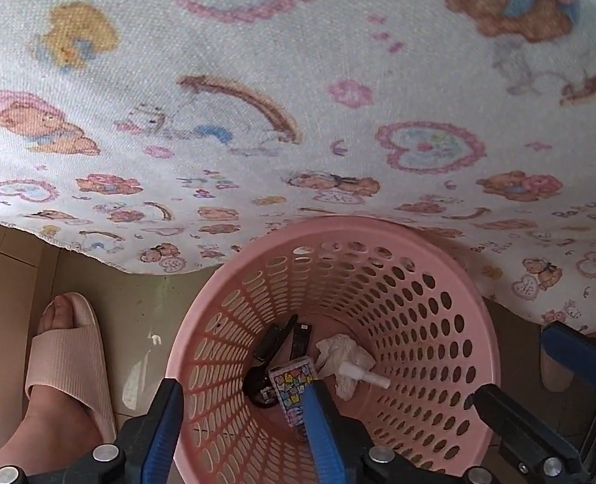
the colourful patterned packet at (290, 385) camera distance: 14.5 in.
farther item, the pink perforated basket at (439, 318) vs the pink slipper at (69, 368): The pink slipper.
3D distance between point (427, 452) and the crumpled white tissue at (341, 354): 7.0 in.
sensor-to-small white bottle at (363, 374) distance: 15.4 in.
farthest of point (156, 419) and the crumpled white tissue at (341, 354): The crumpled white tissue at (341, 354).
